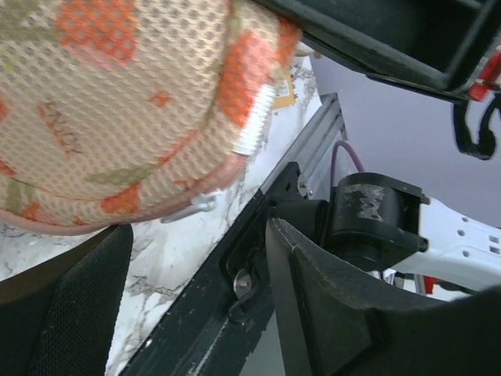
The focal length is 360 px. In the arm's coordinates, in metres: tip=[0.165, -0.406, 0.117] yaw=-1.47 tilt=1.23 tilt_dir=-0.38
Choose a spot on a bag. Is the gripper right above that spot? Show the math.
Bag: pixel (69, 95)
Spot straight below the gripper: (58, 225)
Offset right in the image ≈ -0.063 m, ignoring height (the point only appears right of the landing spot because of the viewpoint)
Offset up in the image ≈ 0.036 m
Image right, in the arm's axes = (cos(yaw), sin(yaw)) = (cos(-1.47), sin(-1.47)) = (0.101, -0.995)
Image up, in the arm's axes = (-sin(yaw), cos(yaw)) = (0.995, 0.101)
Move = offset right · image right + offset up · image up = -0.063 · (0.101, -0.995) + 0.036 · (0.995, 0.101) = (0.029, 0.066) m
New position = tip + move = (0.165, -0.406) + (0.029, 0.066) = (0.194, -0.340) m
Length of the move = √(0.029² + 0.066²) = 0.072 m
Lined up (within 0.02 m)? 0.072 ≥ 0.02, so no
